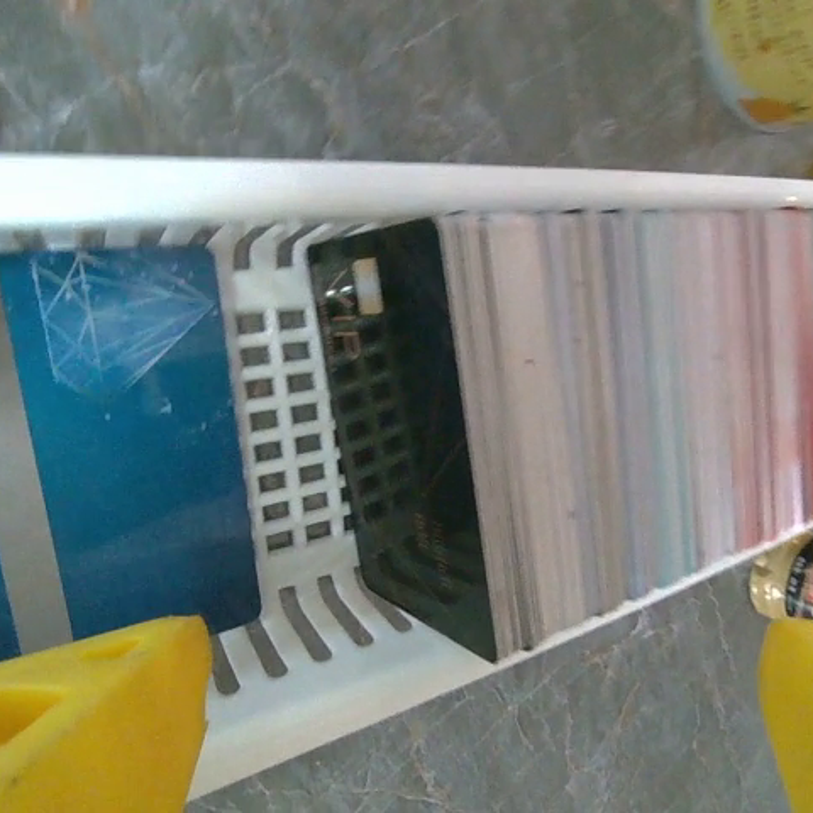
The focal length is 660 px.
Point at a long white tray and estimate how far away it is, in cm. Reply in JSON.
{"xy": [447, 175], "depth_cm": 12.9}
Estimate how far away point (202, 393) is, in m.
0.14
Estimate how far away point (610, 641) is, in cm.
22.5
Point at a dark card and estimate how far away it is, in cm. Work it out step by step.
Location: (414, 459)
Endpoints: (372, 233), (427, 623)
Apparent span = sqrt((427 - 372)^2 + (623 - 233)^2) = 394 px
Actual span ≈ 8.4 cm
Depth = focal length * actual span / apparent span = 660 * 8.4 / 394 = 14.1 cm
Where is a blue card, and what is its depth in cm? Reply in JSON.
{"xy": [126, 441], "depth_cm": 13.1}
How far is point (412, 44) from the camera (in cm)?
16.5
